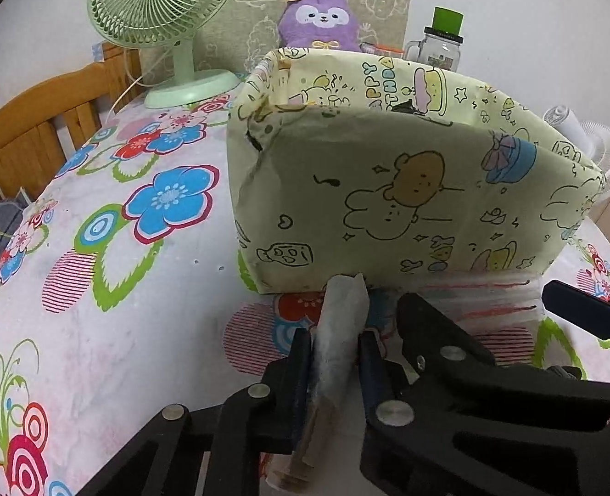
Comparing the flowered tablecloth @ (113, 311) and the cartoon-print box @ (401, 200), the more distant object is the flowered tablecloth.
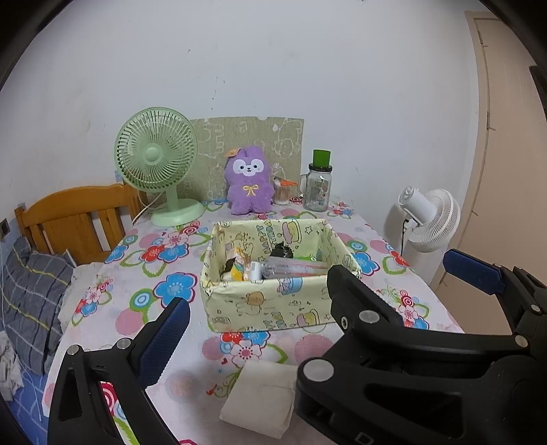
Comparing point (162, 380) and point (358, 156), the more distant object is point (358, 156).
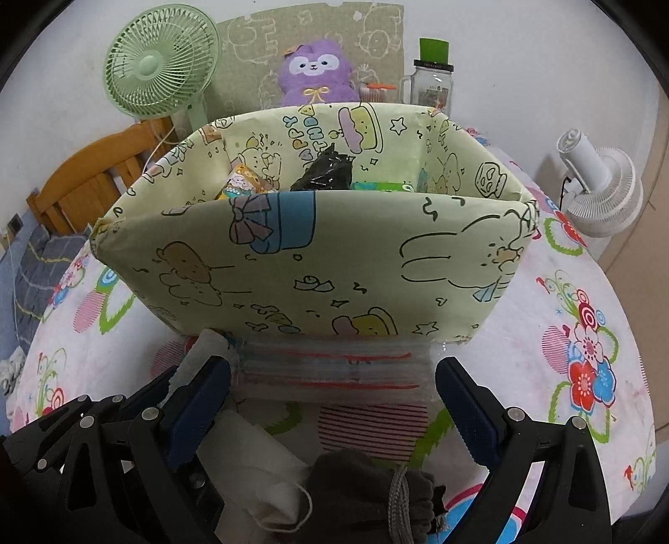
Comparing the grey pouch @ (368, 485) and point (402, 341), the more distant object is point (402, 341).
